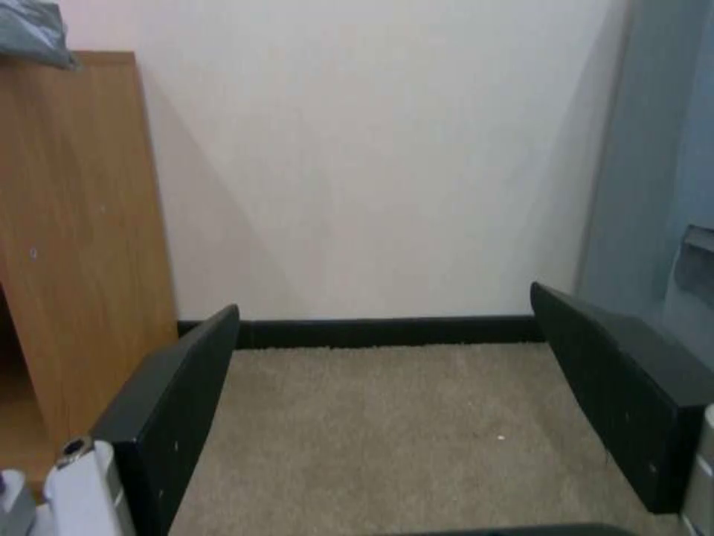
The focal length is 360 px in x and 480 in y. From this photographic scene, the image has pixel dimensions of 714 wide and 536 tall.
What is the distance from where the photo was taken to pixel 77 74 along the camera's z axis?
0.463 meters

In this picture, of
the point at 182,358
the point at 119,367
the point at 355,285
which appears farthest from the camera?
the point at 355,285

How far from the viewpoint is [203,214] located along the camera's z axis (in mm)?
688

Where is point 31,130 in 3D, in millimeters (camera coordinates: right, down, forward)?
(-358, -114, 392)

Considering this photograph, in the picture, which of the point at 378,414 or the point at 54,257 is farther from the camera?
the point at 378,414

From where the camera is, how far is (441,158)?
0.679 metres

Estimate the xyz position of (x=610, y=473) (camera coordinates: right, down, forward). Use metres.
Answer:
(0.400, 0.242, 0.568)

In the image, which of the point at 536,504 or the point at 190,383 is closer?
the point at 190,383

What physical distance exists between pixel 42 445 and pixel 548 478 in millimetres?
730

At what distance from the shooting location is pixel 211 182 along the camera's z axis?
26.36 inches

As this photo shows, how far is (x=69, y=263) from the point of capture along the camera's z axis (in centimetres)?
44.4

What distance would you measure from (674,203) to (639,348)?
60.1cm

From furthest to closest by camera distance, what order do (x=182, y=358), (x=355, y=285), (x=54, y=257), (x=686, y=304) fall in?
(x=355, y=285), (x=686, y=304), (x=54, y=257), (x=182, y=358)

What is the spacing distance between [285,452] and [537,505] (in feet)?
1.267

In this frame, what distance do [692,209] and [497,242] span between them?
0.296m

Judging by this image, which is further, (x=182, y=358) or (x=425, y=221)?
(x=425, y=221)

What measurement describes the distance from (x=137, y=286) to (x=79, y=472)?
2.036 ft

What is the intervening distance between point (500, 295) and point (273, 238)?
48.7 cm

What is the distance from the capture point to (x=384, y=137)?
2.172 ft

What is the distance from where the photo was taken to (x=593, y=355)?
94 mm

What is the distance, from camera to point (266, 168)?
668mm

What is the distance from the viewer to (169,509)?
8.1 cm

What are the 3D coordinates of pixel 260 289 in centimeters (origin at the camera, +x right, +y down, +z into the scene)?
(-20.0, 3.0, 74.2)
